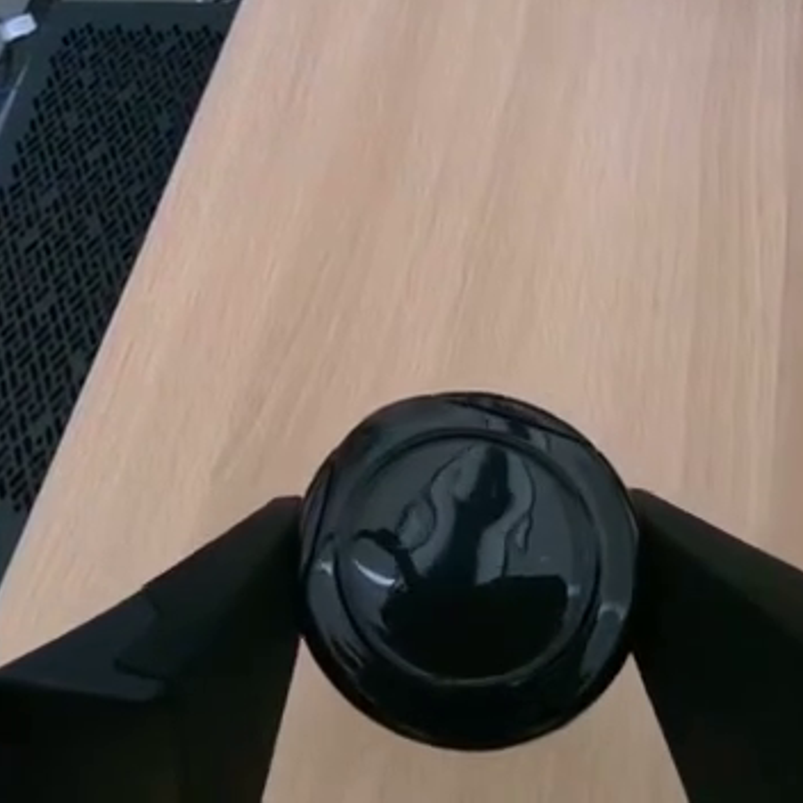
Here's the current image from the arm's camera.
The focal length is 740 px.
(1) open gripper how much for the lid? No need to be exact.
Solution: About 39 mm.
